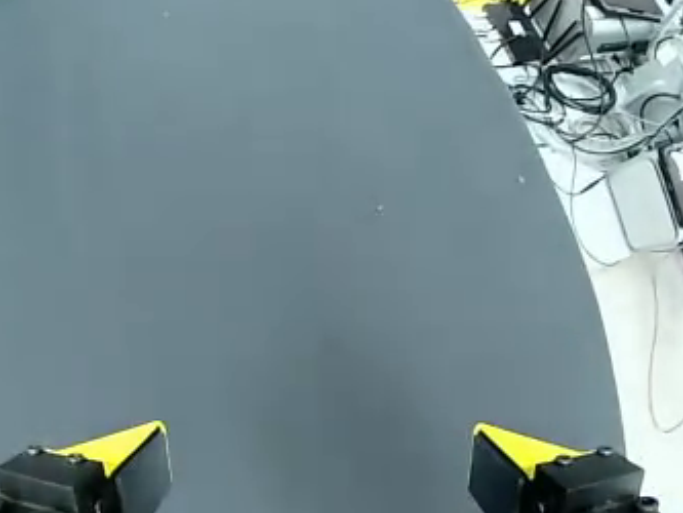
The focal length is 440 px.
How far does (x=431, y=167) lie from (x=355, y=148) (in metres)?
0.062

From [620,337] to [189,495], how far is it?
3.939ft

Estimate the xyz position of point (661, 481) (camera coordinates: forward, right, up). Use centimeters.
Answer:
(103.0, 111.0, -74.1)

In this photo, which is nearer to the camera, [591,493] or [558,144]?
[591,493]

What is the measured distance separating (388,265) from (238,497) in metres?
0.227

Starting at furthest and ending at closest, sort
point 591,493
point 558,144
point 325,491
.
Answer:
point 558,144 > point 325,491 > point 591,493

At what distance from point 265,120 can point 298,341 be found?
7.11 inches

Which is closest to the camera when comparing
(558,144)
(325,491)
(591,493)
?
(591,493)

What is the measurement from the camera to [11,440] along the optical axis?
31.4 centimetres

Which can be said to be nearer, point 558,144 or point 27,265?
point 27,265

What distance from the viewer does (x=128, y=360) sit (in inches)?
12.71

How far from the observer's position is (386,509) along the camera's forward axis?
1.020ft

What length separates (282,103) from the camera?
1.125 ft

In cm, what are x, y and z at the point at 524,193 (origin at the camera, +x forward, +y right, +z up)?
(33.6, 15.1, 5.3)

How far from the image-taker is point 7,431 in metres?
0.315

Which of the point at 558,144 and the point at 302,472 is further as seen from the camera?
the point at 558,144

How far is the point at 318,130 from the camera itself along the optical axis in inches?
13.41

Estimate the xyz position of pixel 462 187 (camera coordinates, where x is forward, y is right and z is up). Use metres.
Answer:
(0.336, 0.097, 0.056)

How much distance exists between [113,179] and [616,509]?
1.286ft

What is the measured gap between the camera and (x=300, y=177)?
0.337 meters

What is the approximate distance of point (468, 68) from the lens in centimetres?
34.7

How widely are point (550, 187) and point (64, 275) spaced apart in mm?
430

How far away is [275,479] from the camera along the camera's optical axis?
1.029 feet
